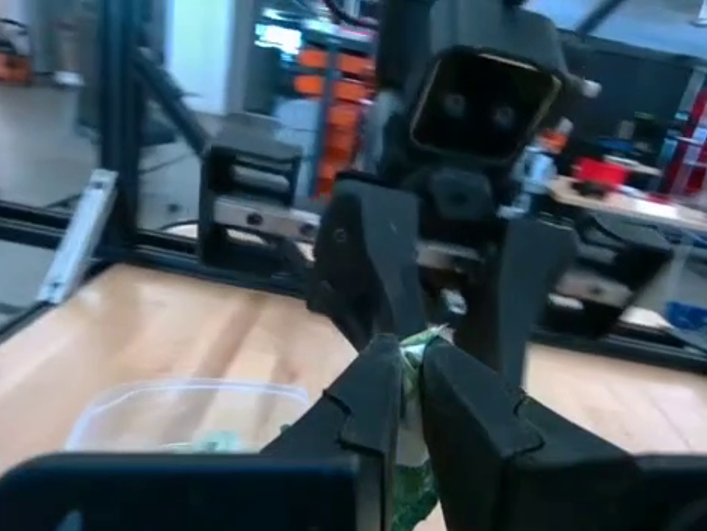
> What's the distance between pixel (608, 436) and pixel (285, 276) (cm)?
35.9 cm.
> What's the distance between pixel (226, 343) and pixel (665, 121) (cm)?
495.6 cm.
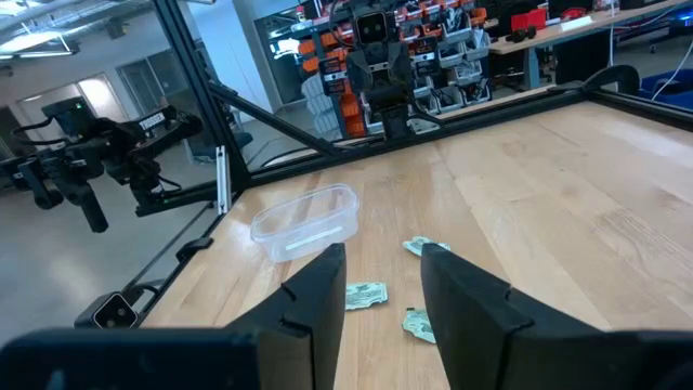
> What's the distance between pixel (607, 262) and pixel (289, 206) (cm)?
45.8 cm.
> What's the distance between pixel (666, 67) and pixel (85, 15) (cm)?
587.8 cm.
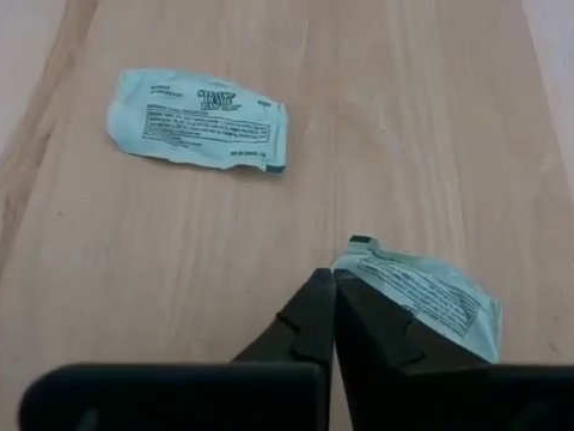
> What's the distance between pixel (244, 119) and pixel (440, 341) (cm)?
9.7 cm.
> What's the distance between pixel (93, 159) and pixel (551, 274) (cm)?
16.0 cm.
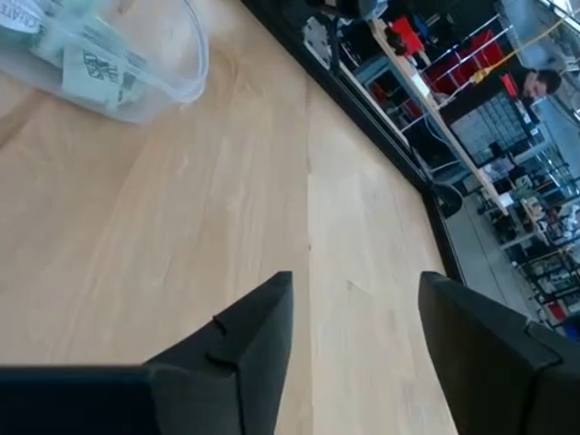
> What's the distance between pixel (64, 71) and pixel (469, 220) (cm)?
441.6 cm.
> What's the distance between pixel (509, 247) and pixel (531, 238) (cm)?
22.0 cm.
